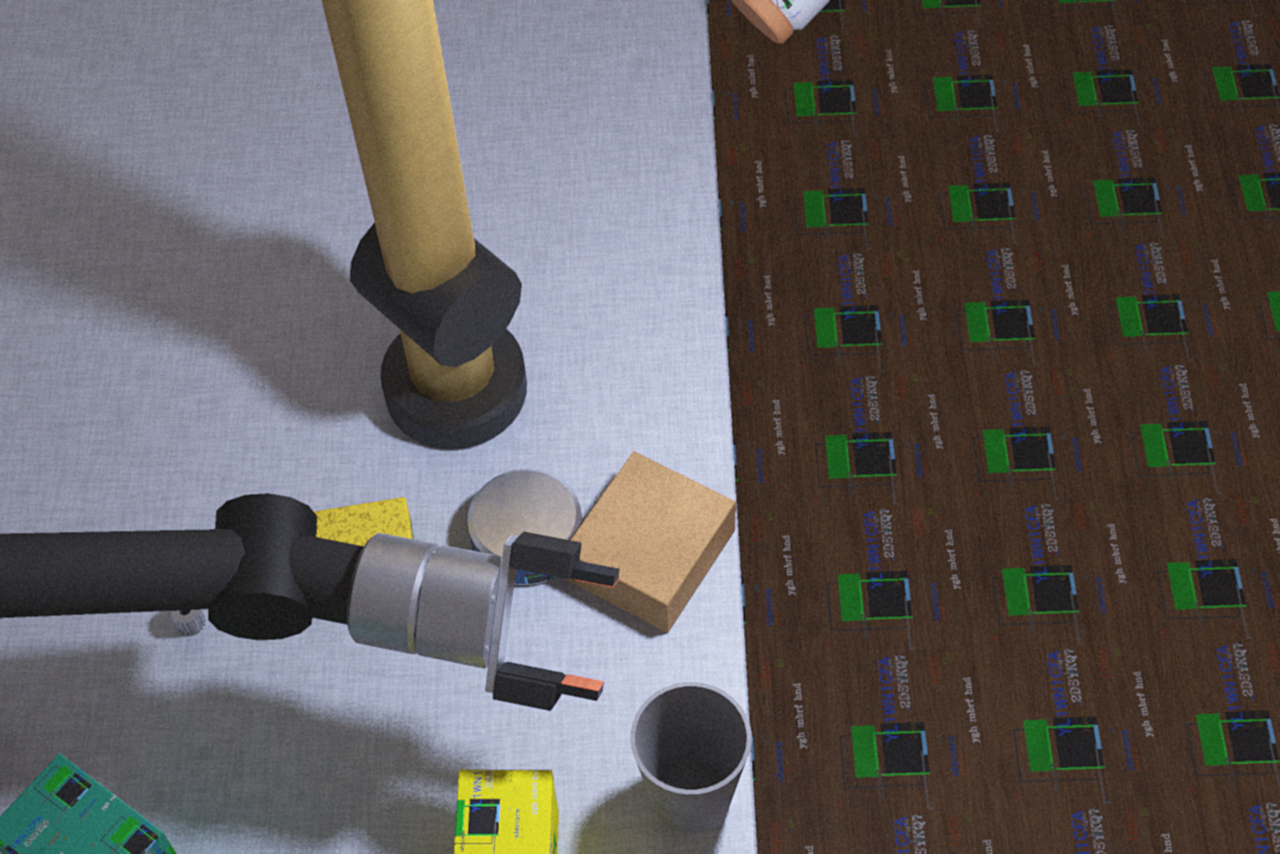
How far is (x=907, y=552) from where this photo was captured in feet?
7.814

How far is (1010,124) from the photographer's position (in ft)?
8.992

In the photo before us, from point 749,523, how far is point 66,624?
1102 mm

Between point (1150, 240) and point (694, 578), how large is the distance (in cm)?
139.5

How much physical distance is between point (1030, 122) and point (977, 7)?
22.8 cm

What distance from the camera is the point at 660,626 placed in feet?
4.726

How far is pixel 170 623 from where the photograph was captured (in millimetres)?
1459

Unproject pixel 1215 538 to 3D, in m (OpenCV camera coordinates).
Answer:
(0.696, 0.135, 2.381)

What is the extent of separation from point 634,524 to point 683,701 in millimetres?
166

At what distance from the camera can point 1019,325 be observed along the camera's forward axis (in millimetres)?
2557

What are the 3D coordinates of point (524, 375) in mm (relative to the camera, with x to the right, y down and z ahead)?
(-90, -40, 1535)

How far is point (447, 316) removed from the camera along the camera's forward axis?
54.71 inches

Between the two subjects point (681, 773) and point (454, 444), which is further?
point (454, 444)

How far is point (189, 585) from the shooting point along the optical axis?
4.084ft

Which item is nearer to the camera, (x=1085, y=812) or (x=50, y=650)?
(x=50, y=650)

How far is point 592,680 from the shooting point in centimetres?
127.7

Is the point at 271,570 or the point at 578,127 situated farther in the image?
the point at 578,127
